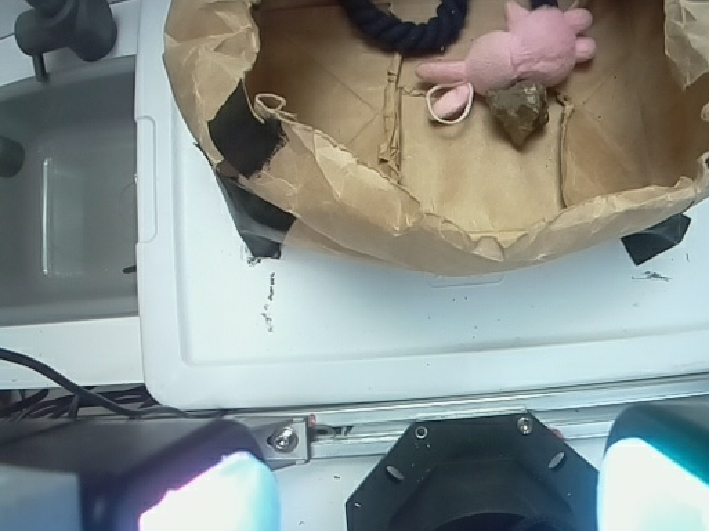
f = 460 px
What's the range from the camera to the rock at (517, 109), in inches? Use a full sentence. The rock at (517, 109) has a depth from the camera of 10.1 inches.
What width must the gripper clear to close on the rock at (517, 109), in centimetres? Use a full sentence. The breadth of the rock at (517, 109) is about 3.0 centimetres.
